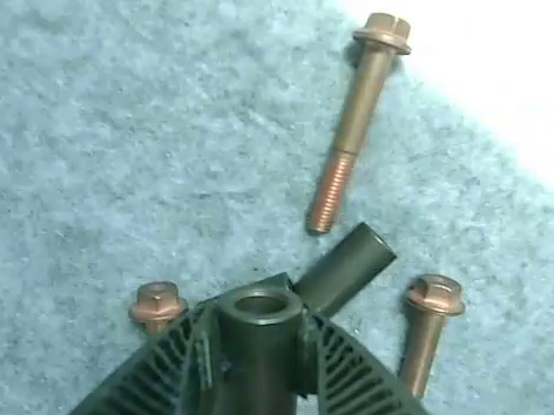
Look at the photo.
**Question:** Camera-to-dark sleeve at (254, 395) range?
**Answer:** Approx. 0.121 m

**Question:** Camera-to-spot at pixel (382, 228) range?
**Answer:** Approx. 0.188 m

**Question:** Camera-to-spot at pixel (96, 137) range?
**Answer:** Approx. 0.188 m

